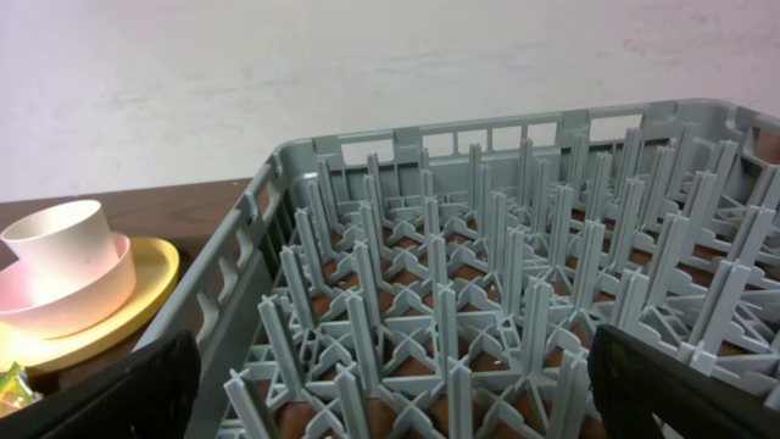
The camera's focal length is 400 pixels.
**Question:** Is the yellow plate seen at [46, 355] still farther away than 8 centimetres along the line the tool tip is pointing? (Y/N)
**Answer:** Y

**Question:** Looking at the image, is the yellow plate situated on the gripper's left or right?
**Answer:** left

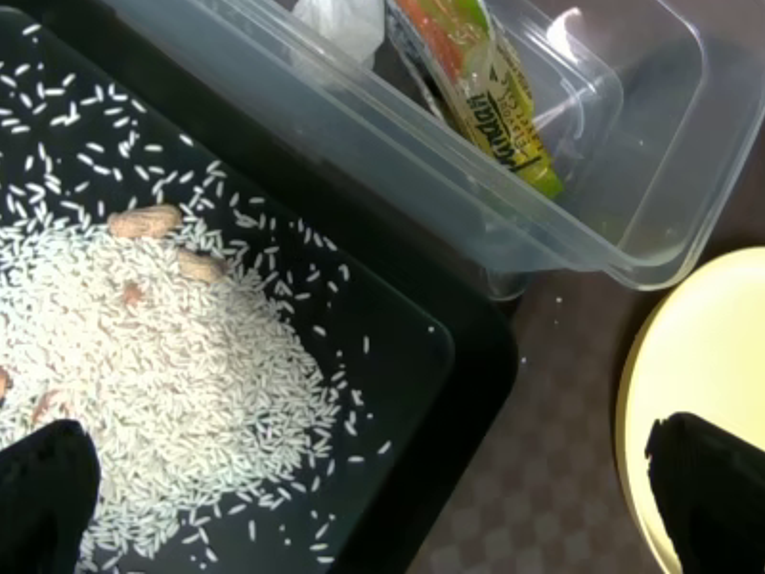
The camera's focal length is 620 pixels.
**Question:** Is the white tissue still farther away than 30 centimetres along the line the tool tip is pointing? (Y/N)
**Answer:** N

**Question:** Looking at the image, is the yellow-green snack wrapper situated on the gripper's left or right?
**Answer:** right

